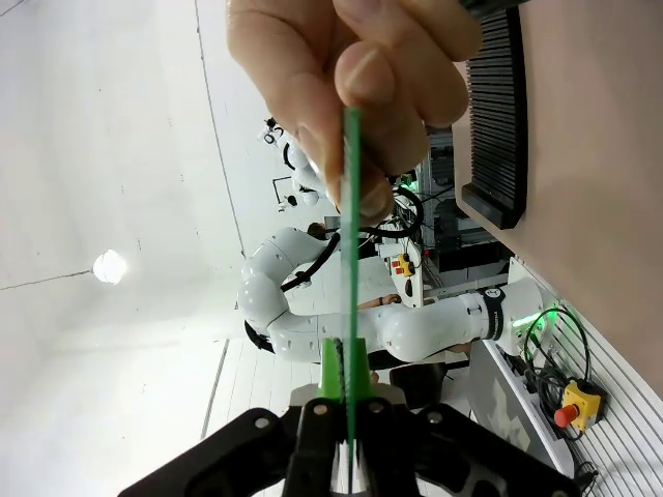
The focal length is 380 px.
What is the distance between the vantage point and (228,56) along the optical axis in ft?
13.164

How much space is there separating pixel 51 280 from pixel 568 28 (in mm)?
6252

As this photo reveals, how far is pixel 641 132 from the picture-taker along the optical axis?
28.0 centimetres

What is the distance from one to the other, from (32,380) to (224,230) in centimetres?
352.2

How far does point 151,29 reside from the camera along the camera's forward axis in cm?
365.9

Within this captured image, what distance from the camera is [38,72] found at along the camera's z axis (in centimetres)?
354.8

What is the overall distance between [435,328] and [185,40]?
15.139ft

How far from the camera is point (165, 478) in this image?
7.2 cm

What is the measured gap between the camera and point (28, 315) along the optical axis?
13.056 feet

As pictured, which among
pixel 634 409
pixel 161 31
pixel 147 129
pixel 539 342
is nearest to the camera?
pixel 634 409

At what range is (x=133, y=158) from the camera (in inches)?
175.62

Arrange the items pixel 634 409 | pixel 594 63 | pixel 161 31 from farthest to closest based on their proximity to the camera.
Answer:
pixel 161 31 → pixel 634 409 → pixel 594 63

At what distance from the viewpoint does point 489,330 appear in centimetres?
80.0

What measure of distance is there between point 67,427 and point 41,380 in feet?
3.822

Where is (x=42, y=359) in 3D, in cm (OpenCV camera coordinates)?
(-403.1, 143.8, 392.4)

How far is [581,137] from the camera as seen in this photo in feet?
1.279

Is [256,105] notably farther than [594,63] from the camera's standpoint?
Yes

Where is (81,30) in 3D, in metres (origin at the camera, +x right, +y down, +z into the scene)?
(-3.316, -2.978, 3.439)

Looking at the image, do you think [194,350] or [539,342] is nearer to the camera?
[539,342]

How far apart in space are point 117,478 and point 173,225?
354.3 centimetres

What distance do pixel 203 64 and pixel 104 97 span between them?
1451 millimetres

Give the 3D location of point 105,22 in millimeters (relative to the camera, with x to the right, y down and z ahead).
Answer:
(-2931, -3015, 3466)
